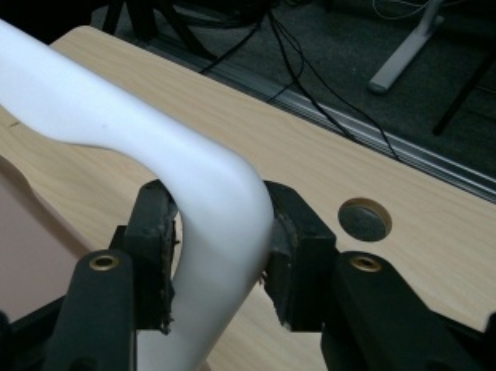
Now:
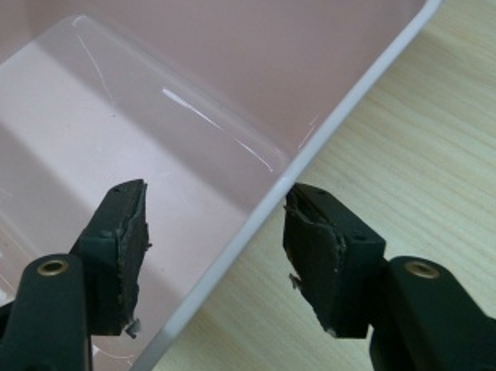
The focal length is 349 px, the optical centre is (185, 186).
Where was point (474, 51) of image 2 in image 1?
hidden
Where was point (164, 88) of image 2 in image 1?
hidden
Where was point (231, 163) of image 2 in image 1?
out of view
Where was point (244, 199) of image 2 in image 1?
out of view
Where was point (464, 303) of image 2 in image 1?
on the gripper
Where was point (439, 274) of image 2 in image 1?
on the gripper
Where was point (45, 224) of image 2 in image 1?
out of view
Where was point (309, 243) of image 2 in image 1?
on the gripper
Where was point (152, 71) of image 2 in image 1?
hidden
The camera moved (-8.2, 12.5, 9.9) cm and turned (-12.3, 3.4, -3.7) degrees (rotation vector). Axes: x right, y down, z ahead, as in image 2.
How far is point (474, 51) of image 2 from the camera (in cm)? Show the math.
Same point in image 1: hidden, so can't triangulate
Estimated depth: about 23.1 cm
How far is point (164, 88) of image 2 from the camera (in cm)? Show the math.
Same point in image 1: hidden, so can't triangulate
Estimated depth: about 22.9 cm
